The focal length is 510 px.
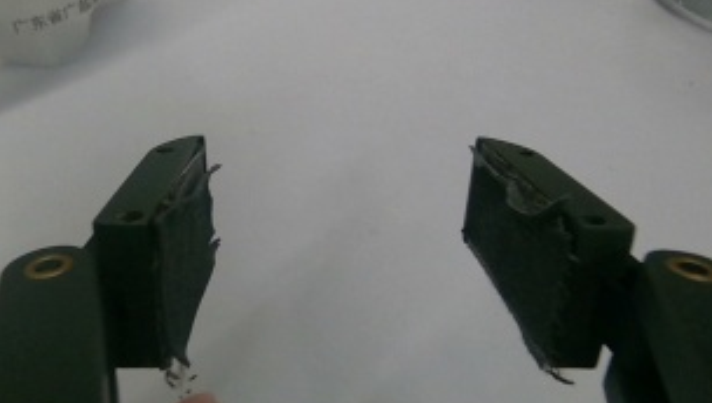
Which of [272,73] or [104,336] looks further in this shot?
[272,73]

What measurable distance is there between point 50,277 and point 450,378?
115mm

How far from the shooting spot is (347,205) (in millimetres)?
174

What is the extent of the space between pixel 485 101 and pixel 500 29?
5.0 centimetres

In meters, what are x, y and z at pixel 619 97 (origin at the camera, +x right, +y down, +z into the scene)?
(0.113, -0.045, 0.230)

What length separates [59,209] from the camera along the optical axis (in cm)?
15.3

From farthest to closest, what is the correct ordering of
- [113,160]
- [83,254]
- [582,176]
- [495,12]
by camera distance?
[495,12] → [582,176] → [113,160] → [83,254]

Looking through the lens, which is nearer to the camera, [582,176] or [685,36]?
[582,176]

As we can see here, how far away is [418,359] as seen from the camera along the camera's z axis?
150 mm

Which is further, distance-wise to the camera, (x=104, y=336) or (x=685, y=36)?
(x=685, y=36)

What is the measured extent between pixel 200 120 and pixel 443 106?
96mm

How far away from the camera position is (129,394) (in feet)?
0.43

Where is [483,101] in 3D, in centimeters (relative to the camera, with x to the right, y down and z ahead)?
(5.2, -4.1, 21.3)

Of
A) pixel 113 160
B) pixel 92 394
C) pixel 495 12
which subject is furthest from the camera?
pixel 495 12

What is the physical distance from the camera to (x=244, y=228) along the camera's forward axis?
0.531ft

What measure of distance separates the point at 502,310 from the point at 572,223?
0.295 feet

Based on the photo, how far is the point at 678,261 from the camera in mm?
76

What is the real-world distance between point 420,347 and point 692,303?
92 millimetres

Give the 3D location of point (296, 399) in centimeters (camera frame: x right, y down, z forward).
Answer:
(-1.6, 5.4, 13.8)

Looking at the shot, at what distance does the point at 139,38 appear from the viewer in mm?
199

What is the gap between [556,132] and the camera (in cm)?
21.1

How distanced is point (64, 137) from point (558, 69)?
205 millimetres

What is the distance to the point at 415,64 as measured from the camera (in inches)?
8.60
